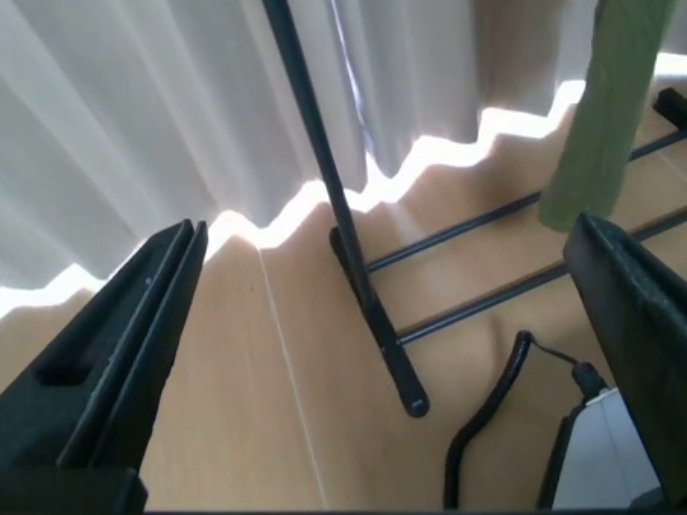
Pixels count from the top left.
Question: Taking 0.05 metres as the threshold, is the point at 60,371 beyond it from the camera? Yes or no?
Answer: yes

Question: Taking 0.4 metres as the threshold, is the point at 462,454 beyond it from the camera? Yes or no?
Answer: yes

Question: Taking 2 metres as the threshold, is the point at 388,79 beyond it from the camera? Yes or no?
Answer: no

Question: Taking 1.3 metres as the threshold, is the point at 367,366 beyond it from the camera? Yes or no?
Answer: no

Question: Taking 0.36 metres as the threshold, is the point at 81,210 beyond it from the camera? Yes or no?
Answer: yes

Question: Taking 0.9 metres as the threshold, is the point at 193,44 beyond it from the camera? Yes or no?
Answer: no

